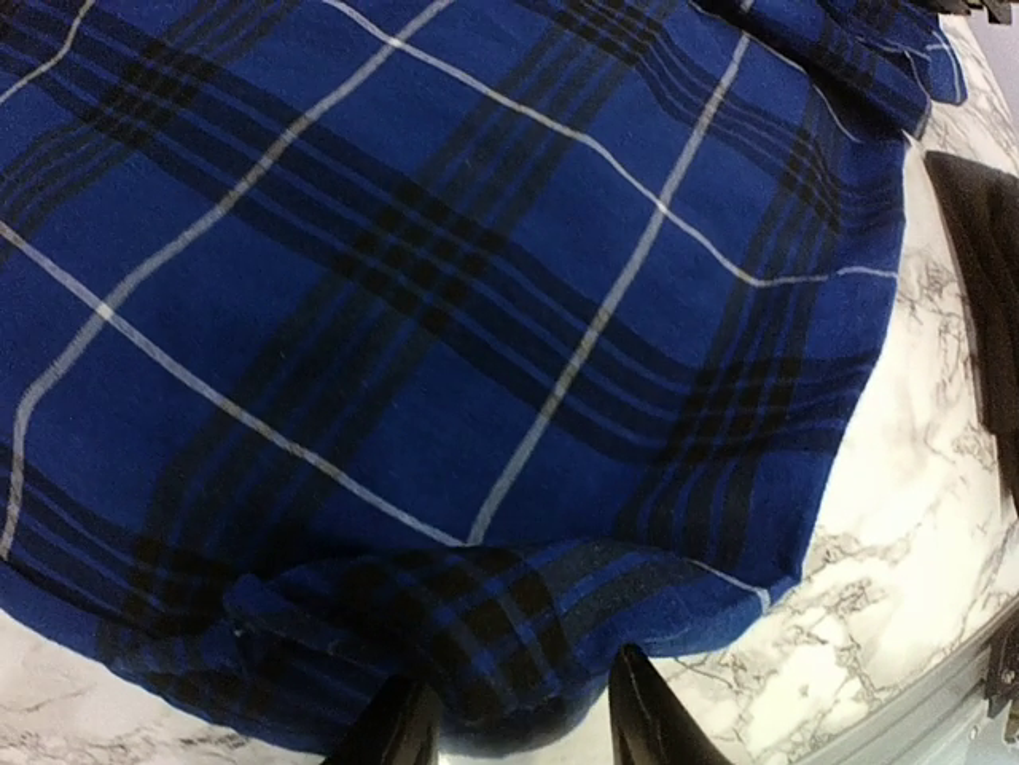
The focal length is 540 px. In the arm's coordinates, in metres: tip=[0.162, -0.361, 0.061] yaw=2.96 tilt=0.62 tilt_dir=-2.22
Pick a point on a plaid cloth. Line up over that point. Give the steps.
Plaid cloth: pixel (443, 330)
Going straight down, the gripper lands at: (515, 662)
Offset right in the picture ≈ -0.007 m
Offset up in the picture ≈ 0.074 m
Picture right, in the arm's axes = (cos(yaw), sin(yaw)) = (cos(2.96), sin(2.96)) = (-0.984, 0.181)
Picture up, in the arm's axes = (-sin(yaw), cos(yaw)) = (-0.181, -0.984)
Move = offset right * picture right + offset up * picture up = -0.007 * (-0.984, 0.181) + 0.074 * (-0.181, -0.984) = (-0.007, -0.074) m
Goal = tip + move = (0.162, -0.361) + (-0.007, -0.074) = (0.155, -0.435) m
Length of the move = sqrt((-0.007)^2 + (-0.074)^2) = 0.074 m
Lined up before the move (within 0.02 m)? 0.074 >= 0.02, so no
